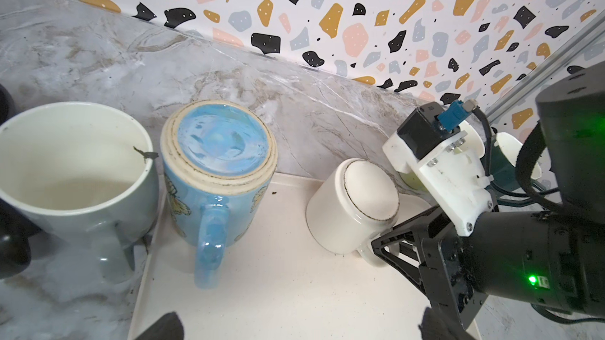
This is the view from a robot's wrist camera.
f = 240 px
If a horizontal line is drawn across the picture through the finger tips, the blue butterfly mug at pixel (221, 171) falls above it.
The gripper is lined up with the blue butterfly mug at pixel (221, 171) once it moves 2in left and 1in up.
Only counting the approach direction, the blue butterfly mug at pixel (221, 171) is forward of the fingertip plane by 3in.
